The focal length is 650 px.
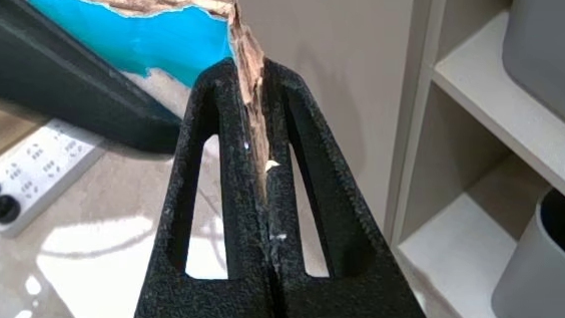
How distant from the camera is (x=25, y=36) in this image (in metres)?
0.12

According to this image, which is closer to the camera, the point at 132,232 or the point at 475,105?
the point at 475,105

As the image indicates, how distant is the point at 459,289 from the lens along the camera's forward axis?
2.593 feet

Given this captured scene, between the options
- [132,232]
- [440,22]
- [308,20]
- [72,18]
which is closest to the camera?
[72,18]

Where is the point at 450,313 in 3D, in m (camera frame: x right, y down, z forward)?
(0.194, 0.181, 0.815)

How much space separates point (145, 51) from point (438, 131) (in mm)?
444

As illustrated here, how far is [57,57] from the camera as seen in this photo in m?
0.13

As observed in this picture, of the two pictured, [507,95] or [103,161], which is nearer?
[507,95]

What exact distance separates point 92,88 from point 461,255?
2.388 ft

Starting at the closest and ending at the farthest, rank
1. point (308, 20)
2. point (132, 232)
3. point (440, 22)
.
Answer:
1. point (440, 22)
2. point (308, 20)
3. point (132, 232)

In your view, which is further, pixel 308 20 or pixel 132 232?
pixel 132 232

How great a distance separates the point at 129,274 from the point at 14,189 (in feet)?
0.71

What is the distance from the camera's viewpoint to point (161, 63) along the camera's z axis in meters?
0.14

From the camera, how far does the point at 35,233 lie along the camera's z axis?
905 millimetres

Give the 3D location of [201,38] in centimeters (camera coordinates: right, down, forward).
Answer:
(-1.7, -2.4, 12.9)

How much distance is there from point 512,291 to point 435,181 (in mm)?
124

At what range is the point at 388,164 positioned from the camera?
1.923ft

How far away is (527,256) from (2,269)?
0.68m

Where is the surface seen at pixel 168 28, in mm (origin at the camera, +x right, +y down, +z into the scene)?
(-24, -27, 131)

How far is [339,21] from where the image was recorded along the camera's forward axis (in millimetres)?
476

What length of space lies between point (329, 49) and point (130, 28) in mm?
405

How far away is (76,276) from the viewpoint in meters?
0.87

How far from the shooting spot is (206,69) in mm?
121
